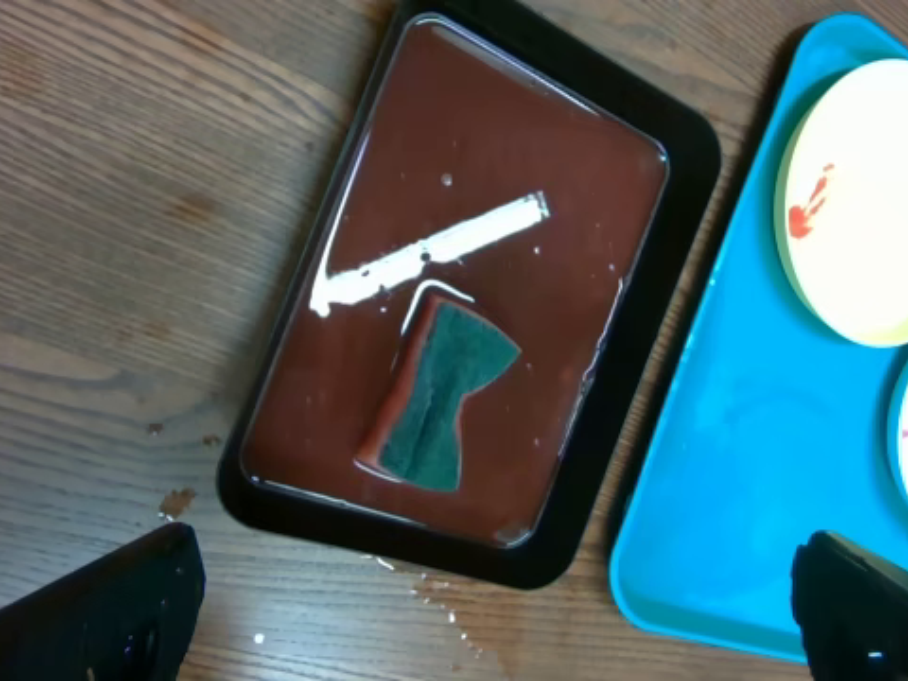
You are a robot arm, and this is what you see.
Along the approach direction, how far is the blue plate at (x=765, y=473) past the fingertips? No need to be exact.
27 centimetres

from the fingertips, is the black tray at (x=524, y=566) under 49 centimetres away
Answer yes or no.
yes

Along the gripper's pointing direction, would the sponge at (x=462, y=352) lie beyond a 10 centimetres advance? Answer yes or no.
yes

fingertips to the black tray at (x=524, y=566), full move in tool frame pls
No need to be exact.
right by 1 centimetre, down by 20 centimetres, forward by 19 centimetres

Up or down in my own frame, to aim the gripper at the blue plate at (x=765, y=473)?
down

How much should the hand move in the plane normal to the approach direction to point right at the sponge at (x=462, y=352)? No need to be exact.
left by 2 centimetres, down by 8 centimetres

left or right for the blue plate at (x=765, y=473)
right

